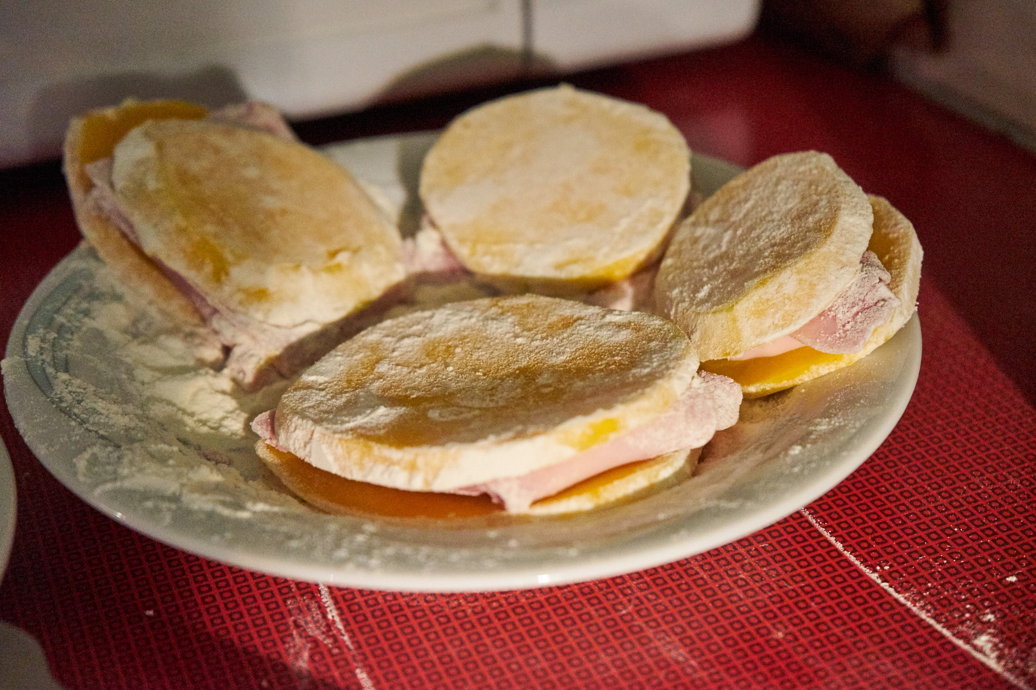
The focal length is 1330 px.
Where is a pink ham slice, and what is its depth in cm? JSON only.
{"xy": [608, 455], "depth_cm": 29.7}
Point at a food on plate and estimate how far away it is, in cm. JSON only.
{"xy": [500, 406], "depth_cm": 30.3}
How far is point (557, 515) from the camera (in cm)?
29.1
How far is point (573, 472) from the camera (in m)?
0.29
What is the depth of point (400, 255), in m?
0.40
